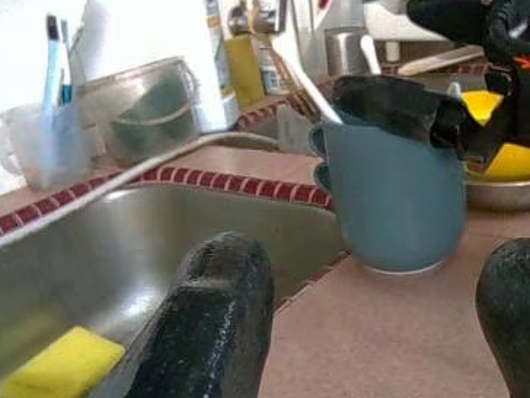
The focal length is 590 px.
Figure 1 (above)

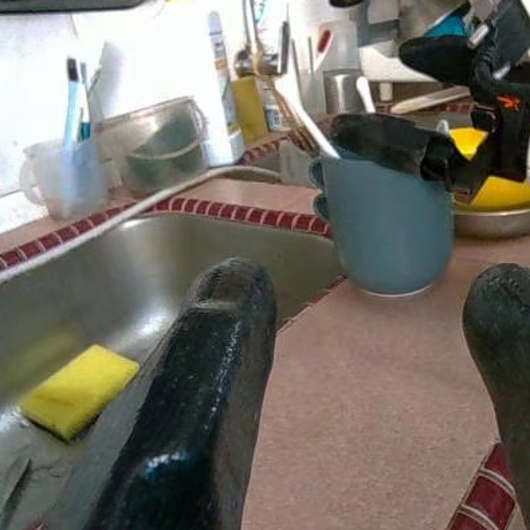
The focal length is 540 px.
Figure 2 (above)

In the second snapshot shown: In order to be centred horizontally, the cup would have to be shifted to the left.
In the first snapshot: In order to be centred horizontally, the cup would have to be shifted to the left.
